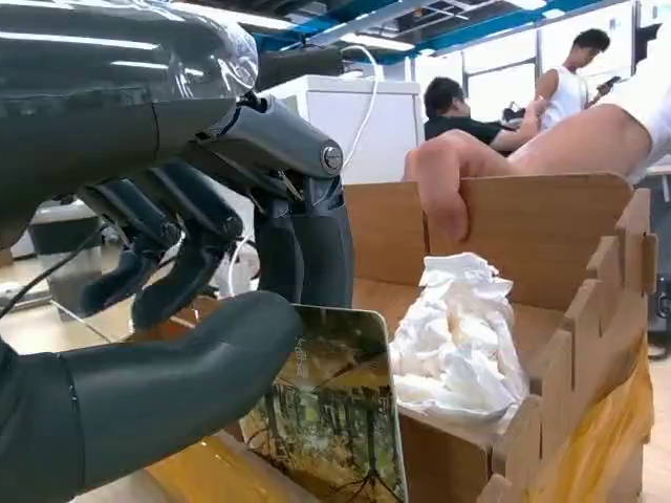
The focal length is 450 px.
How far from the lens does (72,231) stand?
0.487 m

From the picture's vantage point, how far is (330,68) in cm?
50.6

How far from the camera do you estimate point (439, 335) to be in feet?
0.498

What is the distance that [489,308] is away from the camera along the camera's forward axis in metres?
0.160

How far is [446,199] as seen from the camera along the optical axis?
223 millimetres

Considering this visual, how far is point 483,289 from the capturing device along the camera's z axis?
16.1 cm

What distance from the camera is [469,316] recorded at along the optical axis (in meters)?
0.159
